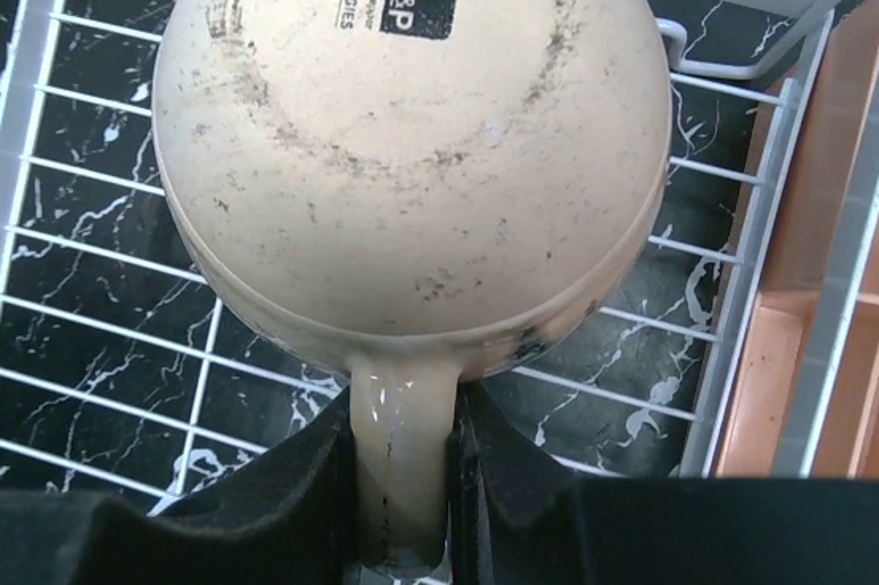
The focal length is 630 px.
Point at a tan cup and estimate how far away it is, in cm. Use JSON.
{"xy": [415, 123], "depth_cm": 9.0}
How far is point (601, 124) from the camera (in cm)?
9.5
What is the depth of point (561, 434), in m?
0.250
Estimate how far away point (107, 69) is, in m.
0.269
